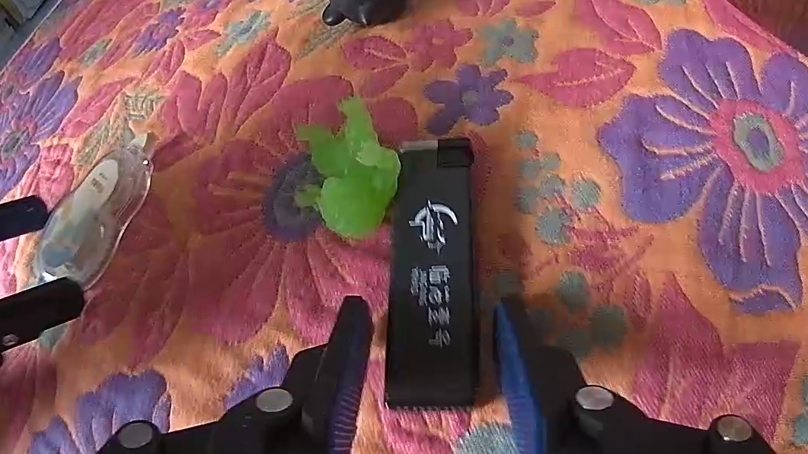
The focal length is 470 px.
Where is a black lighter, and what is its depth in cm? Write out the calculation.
Position in the image: (432, 295)
Opposite edges: (392, 273), (473, 273)
Size in pixels = 473 − 392 = 81 px
Real size ≈ 2.1 cm
Depth = focal length × real size ÷ size in pixels = 470 × 2.1 ÷ 81 = 12.2 cm
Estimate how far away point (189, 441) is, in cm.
6.8
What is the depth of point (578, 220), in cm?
13.6
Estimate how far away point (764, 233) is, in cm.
11.9
